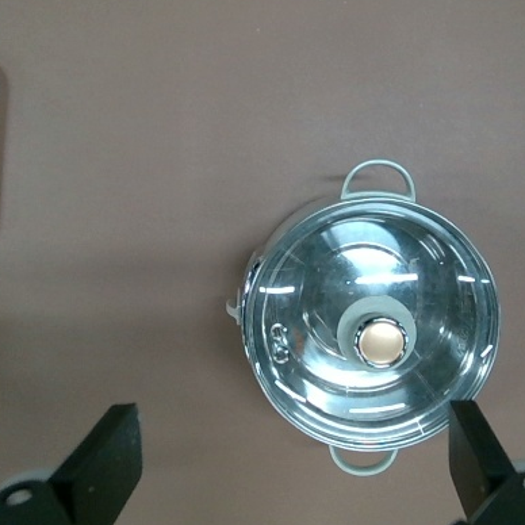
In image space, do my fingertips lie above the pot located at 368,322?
no

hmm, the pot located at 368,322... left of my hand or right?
right

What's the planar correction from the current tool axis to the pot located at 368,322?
0.047 m to the right, 0.059 m down

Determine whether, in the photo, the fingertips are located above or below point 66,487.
above

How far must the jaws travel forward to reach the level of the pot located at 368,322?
about 0.274 m

